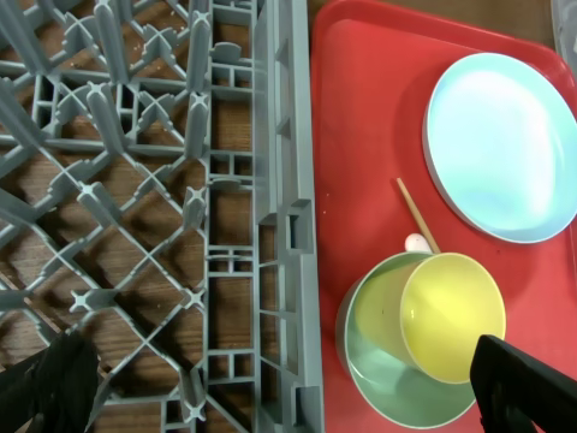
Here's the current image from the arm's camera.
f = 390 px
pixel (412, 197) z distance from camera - 0.344 m
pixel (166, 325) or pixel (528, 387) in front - pixel (528, 387)
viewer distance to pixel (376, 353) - 0.306 m
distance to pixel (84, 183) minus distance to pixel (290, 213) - 0.036 m
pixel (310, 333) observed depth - 0.196 m
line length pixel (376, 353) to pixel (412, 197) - 0.135 m
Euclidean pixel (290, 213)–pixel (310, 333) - 0.068 m
